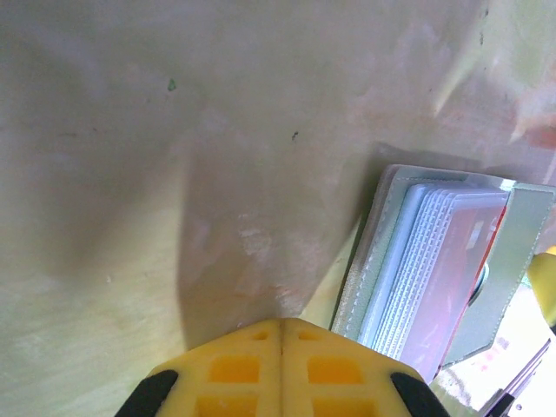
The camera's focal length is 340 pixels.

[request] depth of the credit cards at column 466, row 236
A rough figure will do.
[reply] It's 0.11 m away.
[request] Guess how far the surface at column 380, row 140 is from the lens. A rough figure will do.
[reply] It's roughly 0.09 m from the lens.
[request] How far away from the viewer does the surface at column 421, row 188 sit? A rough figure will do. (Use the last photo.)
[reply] Roughly 0.10 m.
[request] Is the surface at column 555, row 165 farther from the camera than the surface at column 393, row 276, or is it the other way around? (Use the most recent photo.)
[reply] The surface at column 555, row 165 is deeper.
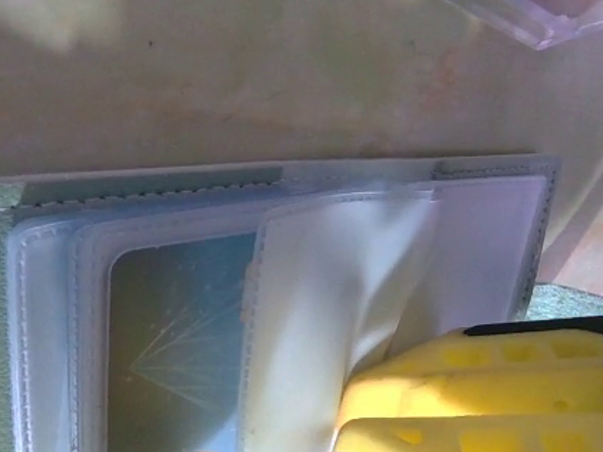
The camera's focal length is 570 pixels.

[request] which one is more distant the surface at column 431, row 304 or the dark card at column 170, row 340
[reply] I'd go with the surface at column 431, row 304.
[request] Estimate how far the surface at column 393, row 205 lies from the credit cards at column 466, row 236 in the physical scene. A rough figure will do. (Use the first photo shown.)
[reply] 0.03 m
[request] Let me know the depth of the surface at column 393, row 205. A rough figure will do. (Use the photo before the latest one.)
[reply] 0.10 m or so.
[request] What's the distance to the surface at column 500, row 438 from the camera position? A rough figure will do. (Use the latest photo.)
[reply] About 0.10 m.
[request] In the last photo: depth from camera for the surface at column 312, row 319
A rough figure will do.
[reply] Approximately 0.11 m.
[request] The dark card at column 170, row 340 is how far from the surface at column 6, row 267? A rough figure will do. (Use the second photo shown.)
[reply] About 0.03 m.
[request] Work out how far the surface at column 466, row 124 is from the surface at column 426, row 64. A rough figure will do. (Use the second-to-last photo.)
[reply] roughly 0.04 m
